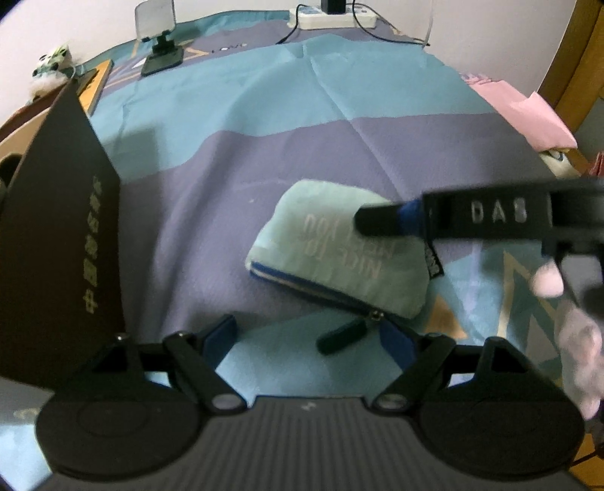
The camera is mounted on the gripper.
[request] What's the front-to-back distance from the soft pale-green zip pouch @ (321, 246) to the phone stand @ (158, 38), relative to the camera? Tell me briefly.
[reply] Looks like 15.9 cm.
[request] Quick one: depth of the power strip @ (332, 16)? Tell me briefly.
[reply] Somewhere near 38.1 cm.
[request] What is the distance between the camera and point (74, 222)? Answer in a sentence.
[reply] The camera is 11.3 cm from point (74, 222).
